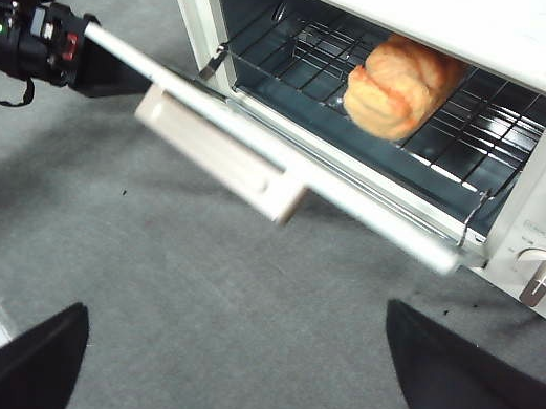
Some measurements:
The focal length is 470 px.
Are the gripper fingertips closer than 80 cm to the oven? Format: JSON

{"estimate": true}

I'd like to know the vertical offset, gripper frame, from my fingers' line to the bread. I need it in centimetres. Format: JSON Count up as positive.

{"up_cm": 3.6}

Where does the bread sit, left or right, with respect to the gripper? Format: JSON

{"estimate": "right"}

